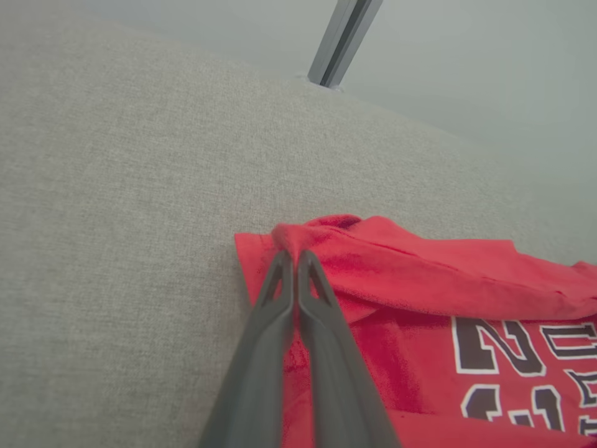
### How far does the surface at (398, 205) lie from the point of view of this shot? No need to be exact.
roughly 0.24 meters

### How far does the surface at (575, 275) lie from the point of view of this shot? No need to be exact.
roughly 0.23 meters

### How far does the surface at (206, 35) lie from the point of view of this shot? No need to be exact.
roughly 0.57 meters

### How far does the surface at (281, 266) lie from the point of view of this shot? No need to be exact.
roughly 0.09 meters

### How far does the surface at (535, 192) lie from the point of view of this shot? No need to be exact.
roughly 0.37 meters

